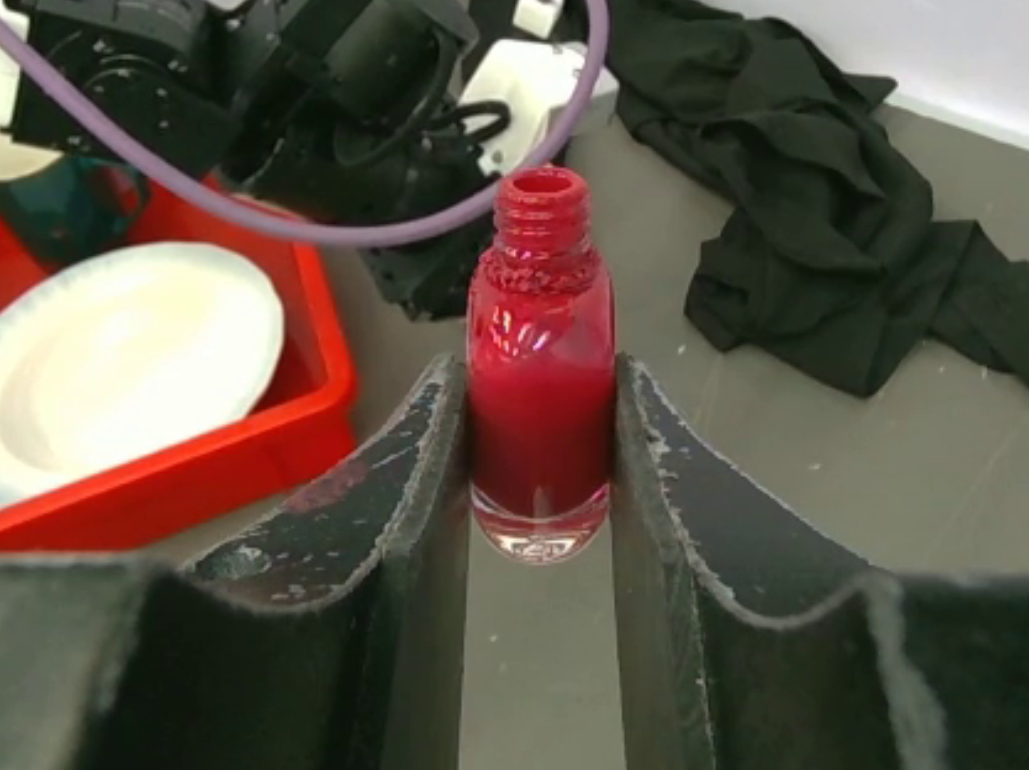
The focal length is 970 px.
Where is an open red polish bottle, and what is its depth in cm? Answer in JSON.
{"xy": [541, 346], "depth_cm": 12.2}
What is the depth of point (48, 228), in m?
0.67
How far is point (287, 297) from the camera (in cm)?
67.6
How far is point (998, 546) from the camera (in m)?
0.49
